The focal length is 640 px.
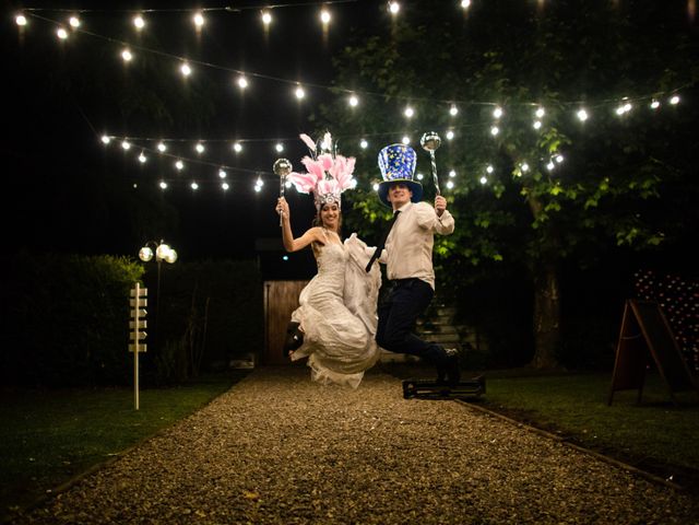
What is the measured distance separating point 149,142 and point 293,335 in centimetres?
897

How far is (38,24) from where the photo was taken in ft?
31.3

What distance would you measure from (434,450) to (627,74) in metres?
7.30

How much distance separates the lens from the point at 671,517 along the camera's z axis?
2.89 meters

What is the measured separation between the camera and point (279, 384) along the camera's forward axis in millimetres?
9789

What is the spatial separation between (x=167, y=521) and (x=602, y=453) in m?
2.87

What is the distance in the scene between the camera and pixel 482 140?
380 inches

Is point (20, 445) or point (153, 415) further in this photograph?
point (153, 415)

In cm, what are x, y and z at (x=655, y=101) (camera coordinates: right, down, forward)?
(421, -222, 881)

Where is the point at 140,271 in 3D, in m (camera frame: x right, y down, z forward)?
(-3.31, 0.15, 10.13)

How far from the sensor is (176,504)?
10.6ft

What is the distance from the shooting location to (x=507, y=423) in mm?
5547

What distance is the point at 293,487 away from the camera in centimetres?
353

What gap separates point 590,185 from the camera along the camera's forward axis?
937cm

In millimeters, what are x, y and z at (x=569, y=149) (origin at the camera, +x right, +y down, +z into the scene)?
(3360, -1726, 9781)

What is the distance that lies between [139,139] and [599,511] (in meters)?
10.7

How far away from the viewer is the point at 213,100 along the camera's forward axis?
41.1 ft

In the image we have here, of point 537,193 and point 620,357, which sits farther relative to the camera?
point 537,193

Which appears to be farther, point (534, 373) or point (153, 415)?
point (534, 373)

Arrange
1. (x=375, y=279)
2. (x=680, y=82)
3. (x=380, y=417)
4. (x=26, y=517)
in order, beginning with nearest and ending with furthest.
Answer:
(x=26, y=517)
(x=375, y=279)
(x=380, y=417)
(x=680, y=82)

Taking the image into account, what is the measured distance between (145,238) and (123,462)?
31.4ft

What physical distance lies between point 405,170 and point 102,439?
128 inches

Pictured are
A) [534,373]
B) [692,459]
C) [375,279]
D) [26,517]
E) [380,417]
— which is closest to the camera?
[26,517]
